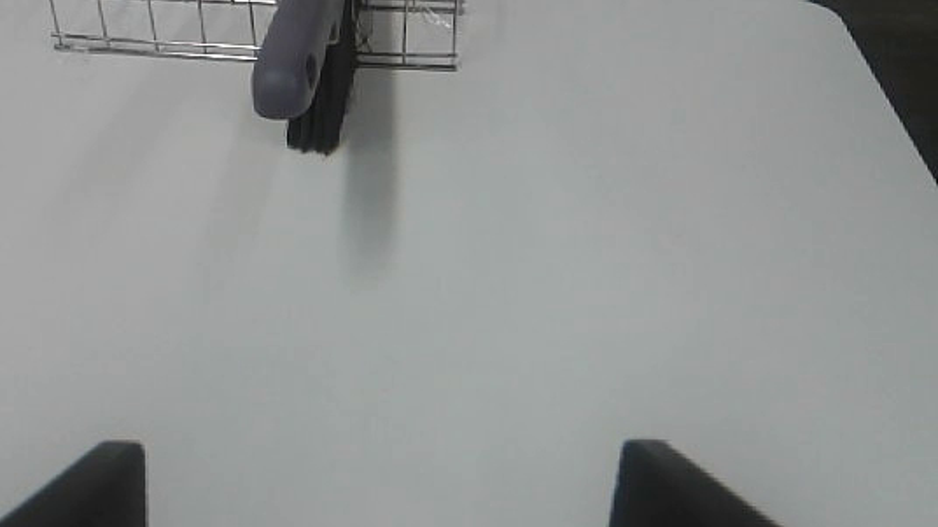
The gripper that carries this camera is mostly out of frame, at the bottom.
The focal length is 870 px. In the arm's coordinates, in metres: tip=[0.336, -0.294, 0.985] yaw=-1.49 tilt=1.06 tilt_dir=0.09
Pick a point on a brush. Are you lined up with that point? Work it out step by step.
Brush: pixel (312, 13)
Where the gripper would land if lowered straight down: below the image
Offset right in the image ≈ -0.030 m
Offset up in the image ≈ 0.341 m
Image right, in the arm's axes = (cos(yaw), sin(yaw)) = (cos(-1.49), sin(-1.49)) = (0.081, -0.997)
Image up, in the arm's axes = (-sin(yaw), cos(yaw)) = (0.997, 0.081)
Move = offset right × image right + offset up × image up = -0.030 × (0.081, -0.997) + 0.341 × (0.997, 0.081) = (0.338, 0.058) m
New position = tip + move = (0.336, -0.294) + (0.338, 0.058) = (0.674, -0.236) m
Length of the move = √(0.338² + 0.058²) = 0.343 m
Lined up (within 0.02 m)? 0.343 ≥ 0.02, so no
